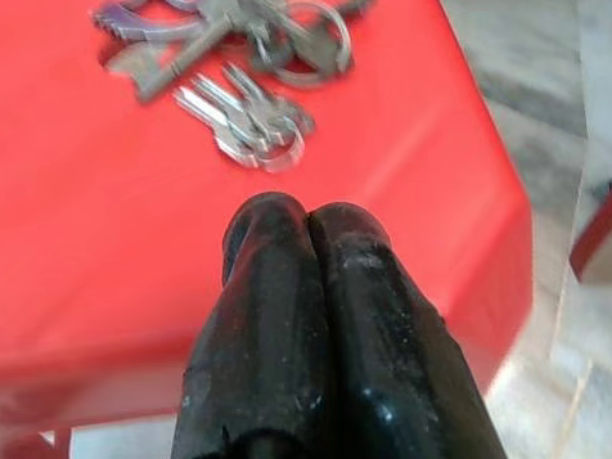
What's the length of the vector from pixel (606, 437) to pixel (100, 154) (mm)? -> 593
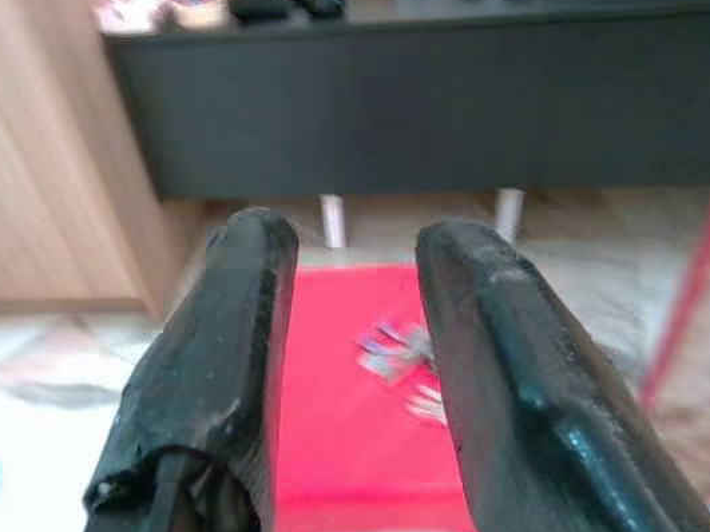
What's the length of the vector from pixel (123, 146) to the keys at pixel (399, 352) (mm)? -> 747
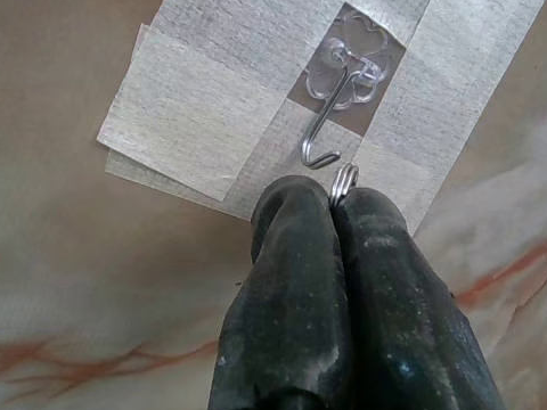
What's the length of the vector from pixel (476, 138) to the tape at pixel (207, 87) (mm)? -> 82
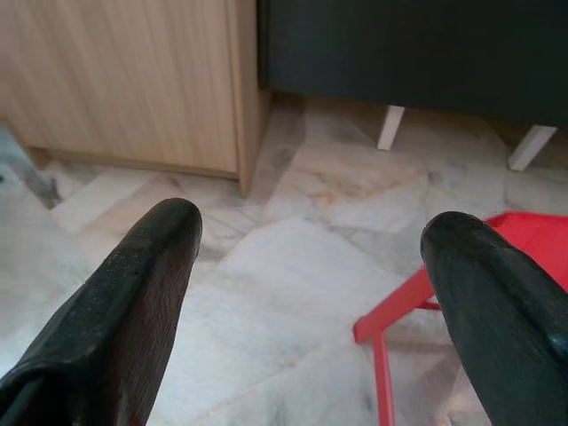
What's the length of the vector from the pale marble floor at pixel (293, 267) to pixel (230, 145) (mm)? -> 312
